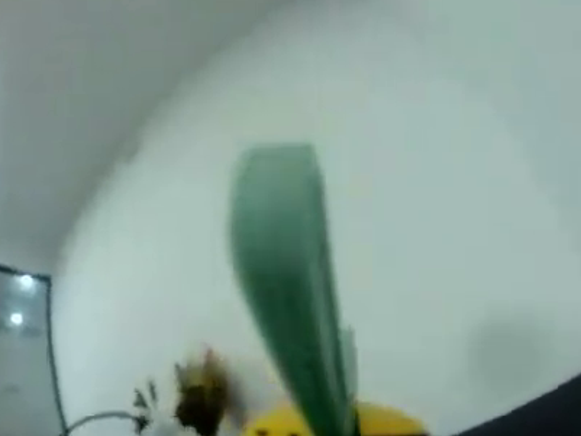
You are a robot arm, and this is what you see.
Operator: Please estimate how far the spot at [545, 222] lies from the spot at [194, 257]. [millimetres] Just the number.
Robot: 965
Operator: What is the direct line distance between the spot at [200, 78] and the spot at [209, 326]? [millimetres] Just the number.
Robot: 1156
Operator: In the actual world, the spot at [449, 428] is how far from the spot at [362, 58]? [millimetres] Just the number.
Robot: 1008
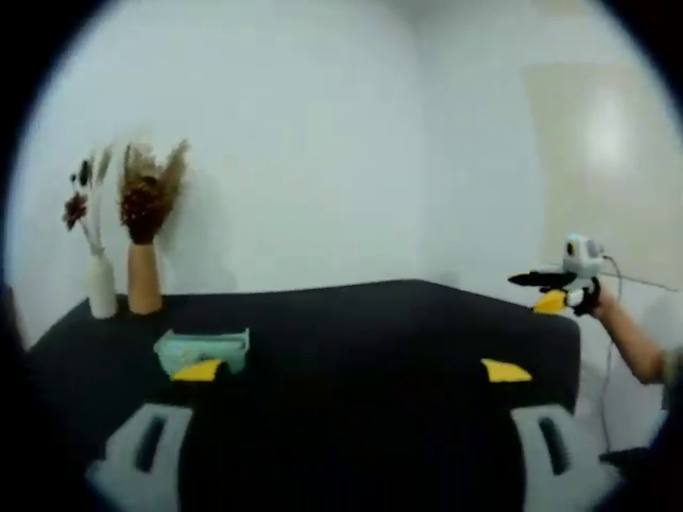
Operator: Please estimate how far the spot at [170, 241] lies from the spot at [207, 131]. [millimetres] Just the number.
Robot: 302
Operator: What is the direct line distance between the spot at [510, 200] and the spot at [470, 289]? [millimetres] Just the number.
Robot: 351
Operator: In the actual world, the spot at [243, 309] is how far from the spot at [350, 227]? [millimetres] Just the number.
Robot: 426
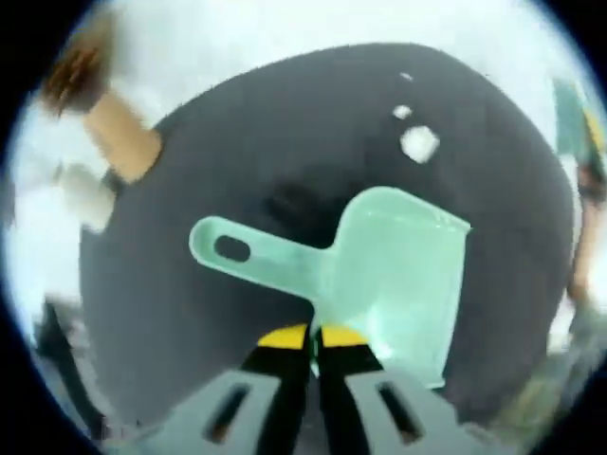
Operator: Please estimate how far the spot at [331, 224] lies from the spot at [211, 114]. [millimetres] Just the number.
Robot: 252
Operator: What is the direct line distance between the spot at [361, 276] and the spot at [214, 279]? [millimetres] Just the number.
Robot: 117
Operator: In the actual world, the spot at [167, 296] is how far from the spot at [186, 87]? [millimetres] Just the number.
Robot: 362
